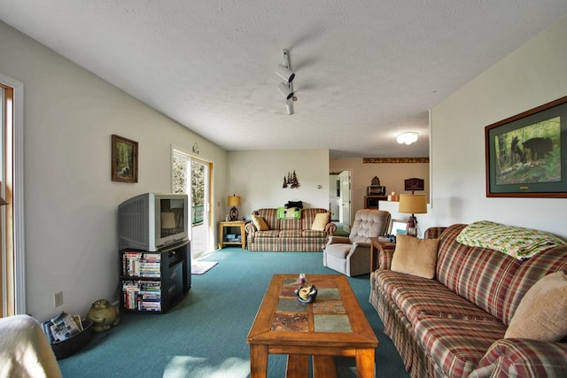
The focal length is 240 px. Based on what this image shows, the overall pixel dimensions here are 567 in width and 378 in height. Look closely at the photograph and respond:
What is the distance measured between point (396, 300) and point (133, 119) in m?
3.28

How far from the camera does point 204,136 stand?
466 cm

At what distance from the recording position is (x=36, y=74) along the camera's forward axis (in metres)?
1.78

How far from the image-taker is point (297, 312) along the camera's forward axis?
59.6 inches

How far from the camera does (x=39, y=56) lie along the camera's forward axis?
179 centimetres

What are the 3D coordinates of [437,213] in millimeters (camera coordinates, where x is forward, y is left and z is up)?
(3021, -1974, -319)

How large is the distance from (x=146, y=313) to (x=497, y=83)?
3962 millimetres

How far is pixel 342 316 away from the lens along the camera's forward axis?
146cm

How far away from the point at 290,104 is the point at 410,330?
2076 mm

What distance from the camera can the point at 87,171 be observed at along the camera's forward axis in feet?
7.16

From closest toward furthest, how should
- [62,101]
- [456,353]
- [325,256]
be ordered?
[456,353]
[62,101]
[325,256]

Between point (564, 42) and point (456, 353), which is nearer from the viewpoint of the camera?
point (456, 353)

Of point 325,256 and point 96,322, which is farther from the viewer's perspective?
point 325,256

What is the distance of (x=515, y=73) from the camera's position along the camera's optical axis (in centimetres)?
189

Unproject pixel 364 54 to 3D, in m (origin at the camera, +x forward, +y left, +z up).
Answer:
(1.91, -0.66, 1.09)

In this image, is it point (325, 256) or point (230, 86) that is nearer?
point (230, 86)

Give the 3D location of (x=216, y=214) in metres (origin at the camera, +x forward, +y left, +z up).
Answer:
(5.43, 1.54, -0.59)

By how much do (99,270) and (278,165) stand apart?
4.45 meters

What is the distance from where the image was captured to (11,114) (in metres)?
1.62

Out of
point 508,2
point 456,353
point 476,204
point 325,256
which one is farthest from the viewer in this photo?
point 325,256

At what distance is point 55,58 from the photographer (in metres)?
1.90

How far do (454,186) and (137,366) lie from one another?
3.43m

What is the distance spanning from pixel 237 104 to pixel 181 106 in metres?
0.75
